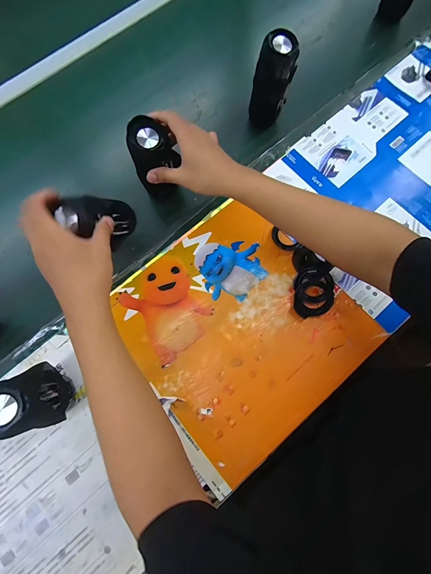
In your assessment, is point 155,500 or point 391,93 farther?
point 391,93

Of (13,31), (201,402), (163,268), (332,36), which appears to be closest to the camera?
(201,402)

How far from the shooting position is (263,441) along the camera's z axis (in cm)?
42.2

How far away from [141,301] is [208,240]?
0.545 feet

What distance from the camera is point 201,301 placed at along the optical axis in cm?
48.3

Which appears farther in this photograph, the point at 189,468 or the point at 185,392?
the point at 185,392

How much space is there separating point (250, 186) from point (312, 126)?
0.299 meters

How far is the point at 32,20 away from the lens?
856 mm

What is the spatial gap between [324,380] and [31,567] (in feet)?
1.699

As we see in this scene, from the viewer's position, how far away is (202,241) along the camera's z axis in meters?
0.510

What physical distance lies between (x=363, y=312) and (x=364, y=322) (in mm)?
18

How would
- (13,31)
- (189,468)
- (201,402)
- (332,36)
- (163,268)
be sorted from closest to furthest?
1. (189,468)
2. (201,402)
3. (163,268)
4. (332,36)
5. (13,31)

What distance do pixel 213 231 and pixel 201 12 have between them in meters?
0.631

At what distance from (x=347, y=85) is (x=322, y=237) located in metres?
0.465

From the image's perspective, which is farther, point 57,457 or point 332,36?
point 332,36

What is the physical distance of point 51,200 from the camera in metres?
0.343

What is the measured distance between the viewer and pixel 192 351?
1.514 feet

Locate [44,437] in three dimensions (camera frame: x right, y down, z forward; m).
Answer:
(-0.273, 0.241, 0.433)

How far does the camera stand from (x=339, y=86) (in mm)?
609

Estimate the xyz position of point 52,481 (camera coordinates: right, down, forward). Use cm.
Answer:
(-25.2, 30.0, 41.8)

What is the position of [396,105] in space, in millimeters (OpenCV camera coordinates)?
(380, -382, 571)

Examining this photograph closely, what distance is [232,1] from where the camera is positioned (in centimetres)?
73.8

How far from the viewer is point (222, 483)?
1.366 feet
